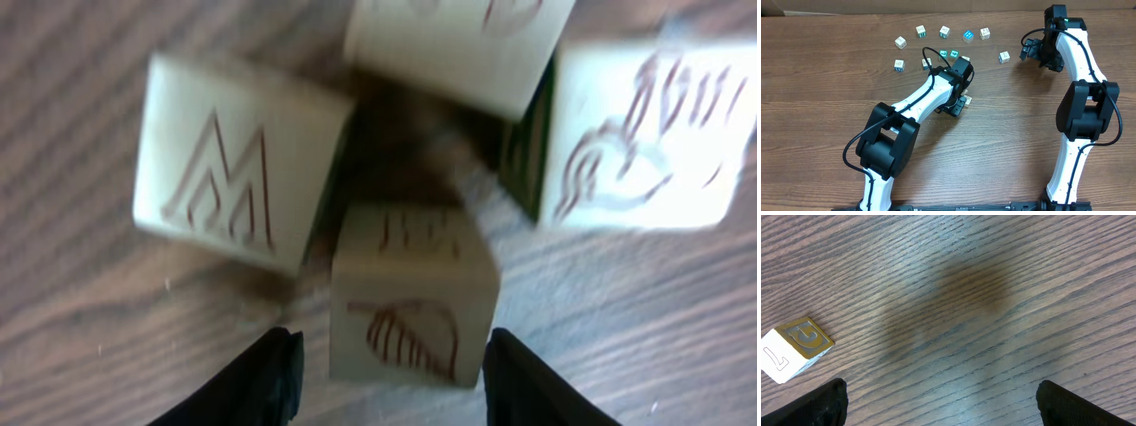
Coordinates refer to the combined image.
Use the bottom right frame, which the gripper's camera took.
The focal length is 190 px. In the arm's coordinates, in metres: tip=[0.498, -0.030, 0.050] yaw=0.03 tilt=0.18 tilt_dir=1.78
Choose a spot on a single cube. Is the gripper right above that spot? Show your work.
Single cube: pixel (796, 349)
Spot straight below the gripper: (949, 348)
Gap right in the picture ≈ -0.098 m
Gap up in the picture ≈ 0.008 m
Picture right, in the arm's axes = (cos(yaw), sin(yaw)) = (cos(0.03), sin(0.03)) = (1.000, 0.030)
Picture up, in the arm's axes = (-sin(yaw), cos(yaw)) = (-0.030, 1.000)
Move = gap right × picture right + gap up × picture up = -0.098 × (1.000, 0.030) + 0.008 × (-0.030, 1.000) = (-0.098, 0.005) m
Goal = tip + move = (0.498, -0.030) + (-0.098, 0.005) = (0.400, -0.025) m
Length of the move = √((-0.098)² + 0.005²) = 0.098 m
Lined up (within 0.02 m)? 0.098 ≥ 0.02, so no
